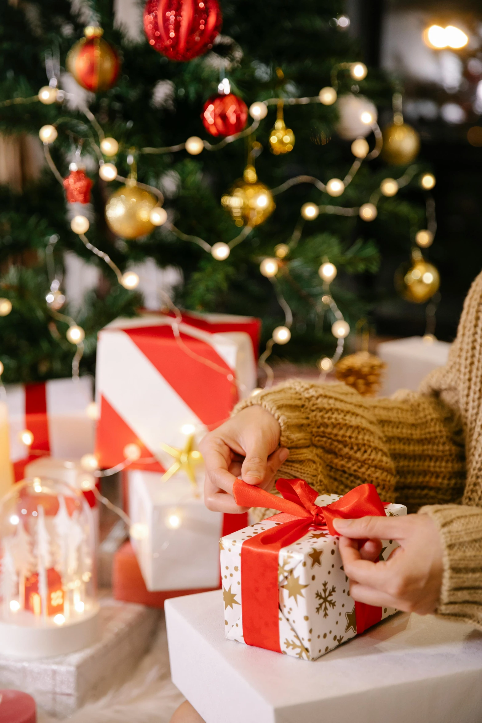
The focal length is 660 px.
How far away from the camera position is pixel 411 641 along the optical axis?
1.88ft

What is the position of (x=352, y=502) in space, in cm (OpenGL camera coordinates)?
(10, -12, -57)

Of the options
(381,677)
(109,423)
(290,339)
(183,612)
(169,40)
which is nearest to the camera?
(381,677)

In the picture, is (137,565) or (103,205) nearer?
(137,565)

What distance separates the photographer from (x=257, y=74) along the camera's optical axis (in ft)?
3.76

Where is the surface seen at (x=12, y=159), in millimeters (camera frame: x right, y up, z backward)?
(-581, 515, -1684)

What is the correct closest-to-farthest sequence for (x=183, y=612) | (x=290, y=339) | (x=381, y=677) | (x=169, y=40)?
(x=381, y=677), (x=183, y=612), (x=169, y=40), (x=290, y=339)

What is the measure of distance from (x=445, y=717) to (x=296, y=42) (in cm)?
110

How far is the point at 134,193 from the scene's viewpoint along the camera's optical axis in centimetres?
104

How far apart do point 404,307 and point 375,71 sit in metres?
0.79

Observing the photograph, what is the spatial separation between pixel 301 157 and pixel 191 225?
42 cm

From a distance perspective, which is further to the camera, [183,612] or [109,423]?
[109,423]

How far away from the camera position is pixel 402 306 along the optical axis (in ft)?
6.36

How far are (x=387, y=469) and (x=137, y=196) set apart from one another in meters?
0.59

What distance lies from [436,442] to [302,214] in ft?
2.28

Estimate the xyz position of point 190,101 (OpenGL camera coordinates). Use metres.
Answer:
(-0.09, 0.47, -1.20)

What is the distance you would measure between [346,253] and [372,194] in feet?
0.68

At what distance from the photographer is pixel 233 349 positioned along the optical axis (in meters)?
1.03

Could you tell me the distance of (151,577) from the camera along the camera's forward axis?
3.24ft

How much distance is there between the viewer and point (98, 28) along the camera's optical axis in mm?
1040

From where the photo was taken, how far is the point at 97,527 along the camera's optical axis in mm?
1118

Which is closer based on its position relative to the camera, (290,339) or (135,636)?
(135,636)

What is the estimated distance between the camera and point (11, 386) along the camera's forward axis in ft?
3.98
